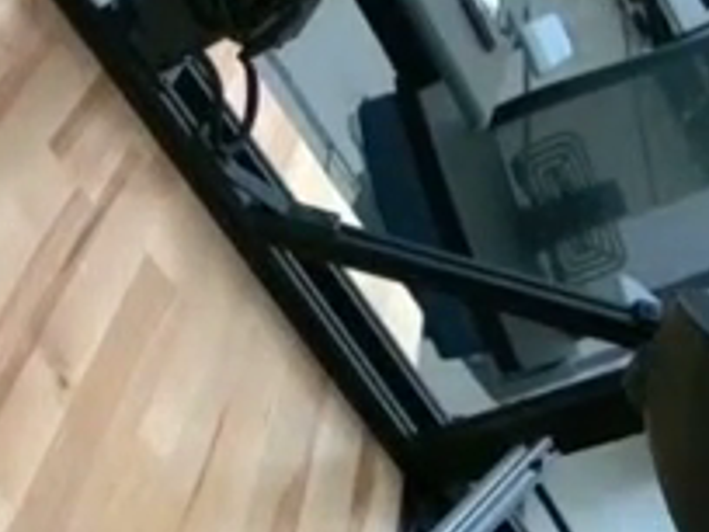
How much is the distance from the spot at pixel (x=109, y=220) to the spot at pixel (x=623, y=199)?
a. 176.8 cm
b. 86.5 cm
Answer: a.
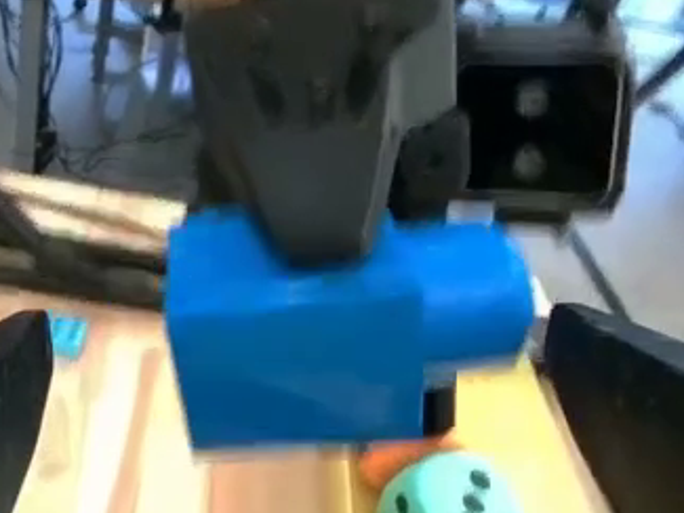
How much is the distance from the spot at pixel (x=304, y=127) to the spot at pixel (x=99, y=301)?
a. 56.3 cm
b. 89.0 cm
Answer: a.
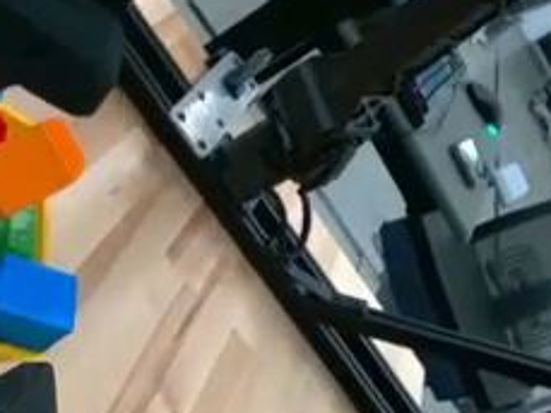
How much is the distance from the spot at pixel (x=193, y=116) to the spot at pixel (x=164, y=42)?
a. 1.2 cm
b. 10.3 cm
c. 2.5 cm
d. 5.1 cm
Answer: b.
